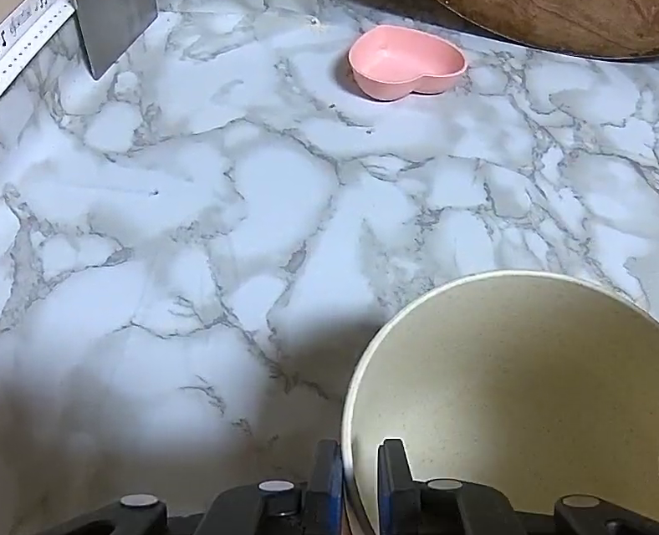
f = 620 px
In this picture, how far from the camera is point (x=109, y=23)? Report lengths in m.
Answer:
0.38 m
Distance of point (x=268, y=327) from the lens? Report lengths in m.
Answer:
0.28 m
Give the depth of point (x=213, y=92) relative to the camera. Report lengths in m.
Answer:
0.38 m
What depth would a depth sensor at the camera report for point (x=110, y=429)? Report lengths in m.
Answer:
0.24 m
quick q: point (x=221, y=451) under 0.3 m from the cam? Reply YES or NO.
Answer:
YES
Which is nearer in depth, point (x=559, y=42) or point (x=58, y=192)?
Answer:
Point (x=58, y=192)
